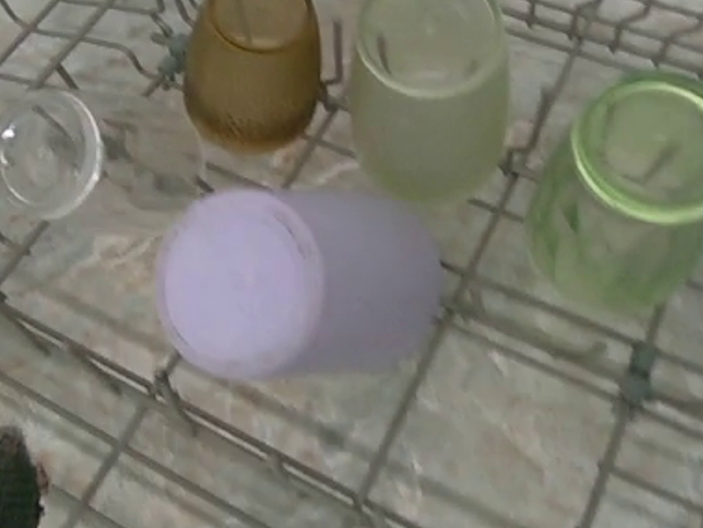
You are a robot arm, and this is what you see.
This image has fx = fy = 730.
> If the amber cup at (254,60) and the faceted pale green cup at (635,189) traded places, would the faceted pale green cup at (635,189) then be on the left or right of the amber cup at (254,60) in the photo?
left
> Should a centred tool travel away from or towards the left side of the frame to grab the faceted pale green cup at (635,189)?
away from
